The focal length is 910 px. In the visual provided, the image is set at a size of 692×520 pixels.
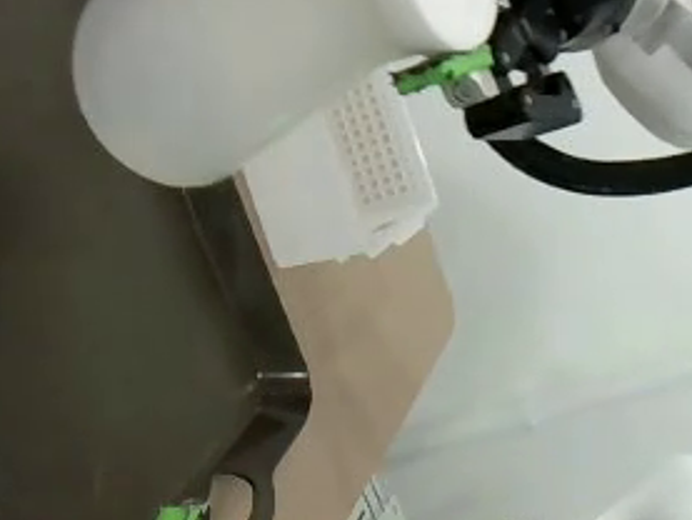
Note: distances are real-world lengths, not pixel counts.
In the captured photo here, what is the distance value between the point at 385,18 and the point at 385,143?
51.1 centimetres

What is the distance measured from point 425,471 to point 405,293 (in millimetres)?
1134

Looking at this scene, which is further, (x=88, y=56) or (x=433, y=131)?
(x=433, y=131)

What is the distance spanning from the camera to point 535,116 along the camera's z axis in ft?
1.139

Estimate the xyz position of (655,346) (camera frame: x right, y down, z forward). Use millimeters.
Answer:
(604, 171, 1699)

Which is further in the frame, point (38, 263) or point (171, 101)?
point (38, 263)

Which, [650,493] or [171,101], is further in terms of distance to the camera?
[650,493]

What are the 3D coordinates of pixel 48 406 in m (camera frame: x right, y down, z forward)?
(-0.137, 0.067, 0.398)

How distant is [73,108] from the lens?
18.57 inches

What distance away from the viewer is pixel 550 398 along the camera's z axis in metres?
1.814

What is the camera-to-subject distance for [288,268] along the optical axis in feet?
2.236

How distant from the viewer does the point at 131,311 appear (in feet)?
1.565

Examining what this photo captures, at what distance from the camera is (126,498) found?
428 millimetres

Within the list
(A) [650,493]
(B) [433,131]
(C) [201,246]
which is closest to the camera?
(C) [201,246]

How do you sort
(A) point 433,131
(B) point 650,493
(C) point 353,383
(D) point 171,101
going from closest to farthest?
(D) point 171,101 < (C) point 353,383 < (B) point 650,493 < (A) point 433,131

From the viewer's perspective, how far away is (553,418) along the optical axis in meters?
1.829

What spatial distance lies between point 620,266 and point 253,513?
1333 mm

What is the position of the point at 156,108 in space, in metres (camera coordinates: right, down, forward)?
(-0.076, -0.060, 0.353)

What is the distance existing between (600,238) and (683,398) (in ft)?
1.238

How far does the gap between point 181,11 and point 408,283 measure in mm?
619

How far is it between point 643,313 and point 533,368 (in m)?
0.256

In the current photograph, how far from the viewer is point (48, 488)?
0.381 m

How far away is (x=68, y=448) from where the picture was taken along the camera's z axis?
40.0cm
